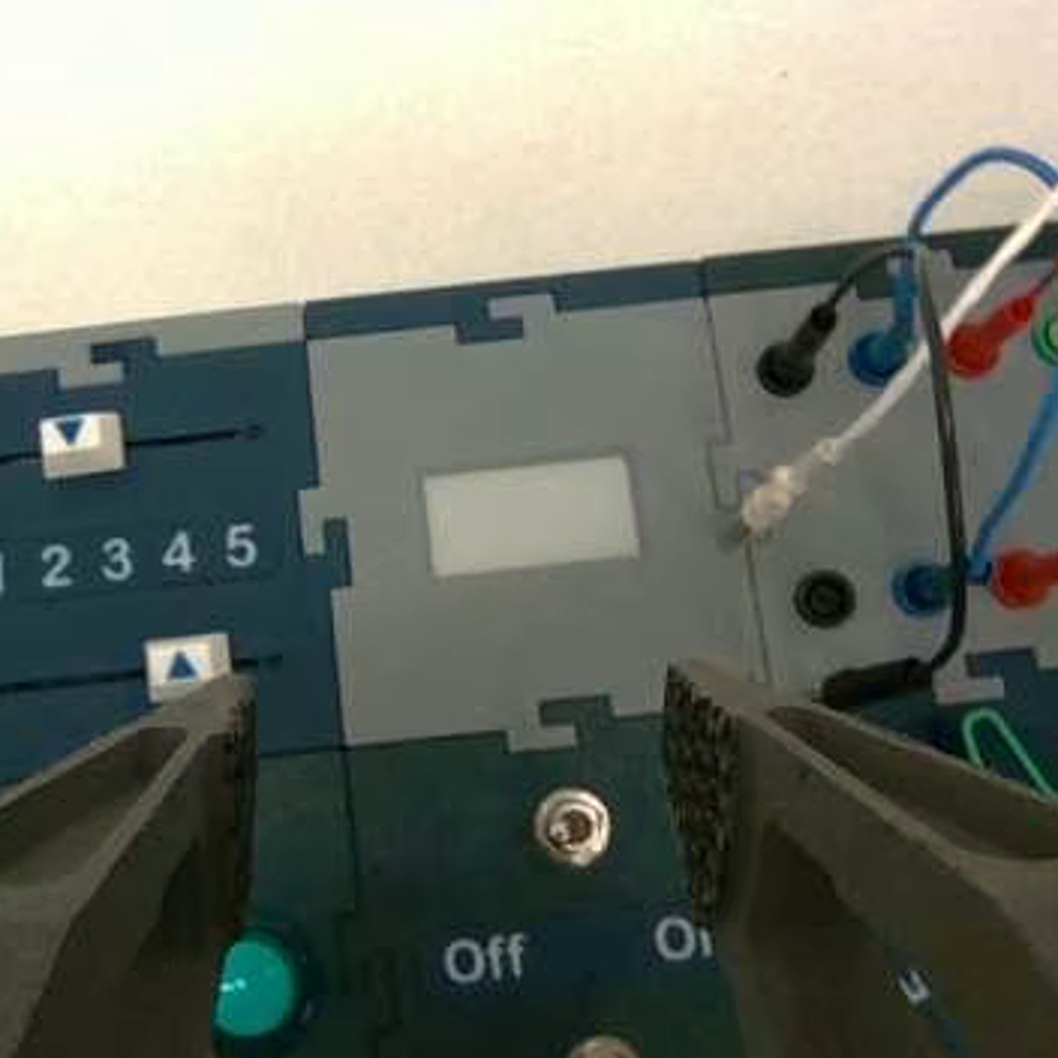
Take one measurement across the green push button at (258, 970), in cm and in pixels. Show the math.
Actual size ~ 2.2 cm
Opposite edges: (258, 933), (258, 1038)
Size in the image = 1038 - 933 = 105 px
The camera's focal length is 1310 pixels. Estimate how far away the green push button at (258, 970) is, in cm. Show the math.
Depth = focal length * actual size / size in the image = 1310 * 2.2 / 105 = 27.4 cm
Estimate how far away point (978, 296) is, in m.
0.316
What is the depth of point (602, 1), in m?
0.446
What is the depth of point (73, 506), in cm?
31.8
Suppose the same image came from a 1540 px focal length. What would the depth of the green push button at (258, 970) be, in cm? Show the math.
Depth = focal length * actual size / size in the image = 1540 * 2.2 / 105 = 32.3 cm
